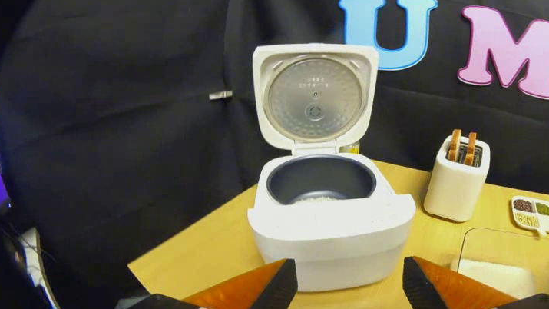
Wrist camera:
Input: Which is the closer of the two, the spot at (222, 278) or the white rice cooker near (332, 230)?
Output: the white rice cooker near (332, 230)
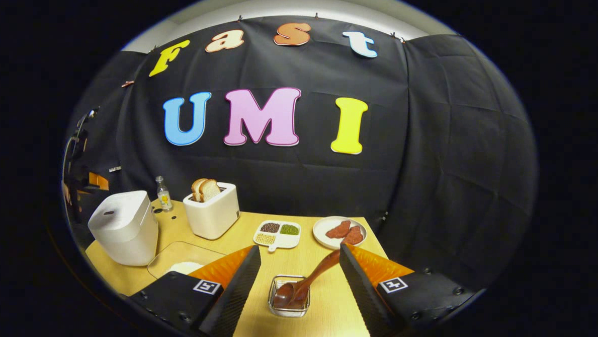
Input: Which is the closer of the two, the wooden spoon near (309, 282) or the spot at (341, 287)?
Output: the wooden spoon near (309, 282)
